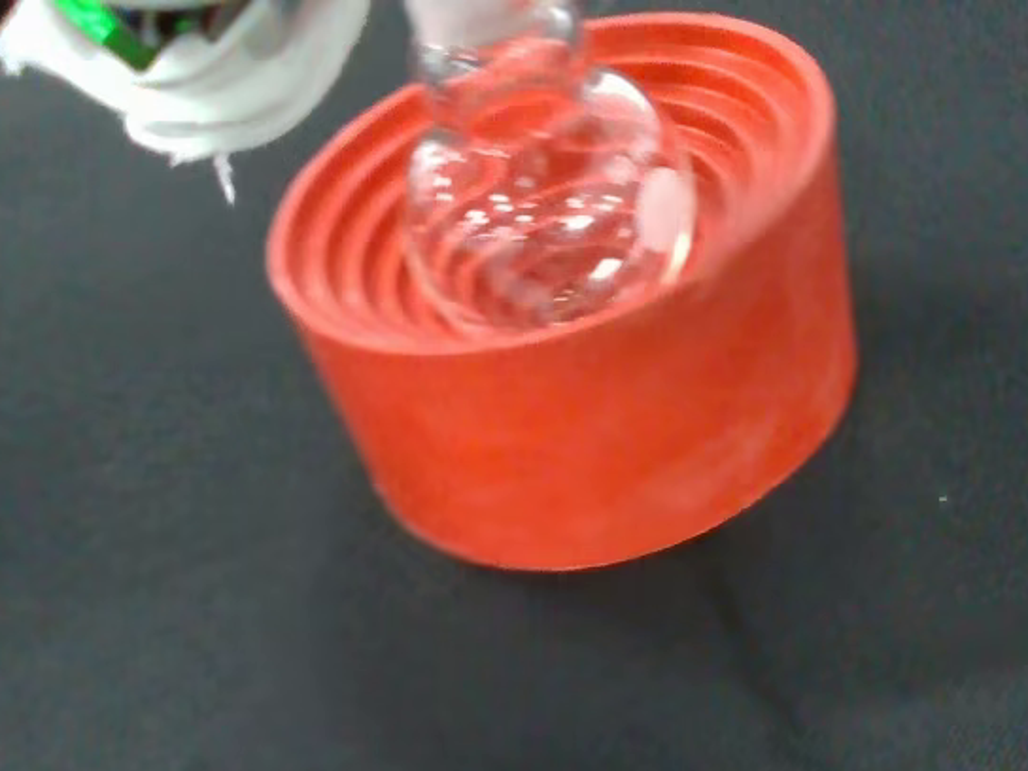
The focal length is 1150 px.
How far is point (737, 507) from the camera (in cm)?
18.8
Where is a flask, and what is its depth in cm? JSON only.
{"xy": [552, 203], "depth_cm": 18.1}
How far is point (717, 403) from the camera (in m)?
0.173
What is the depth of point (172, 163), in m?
0.337
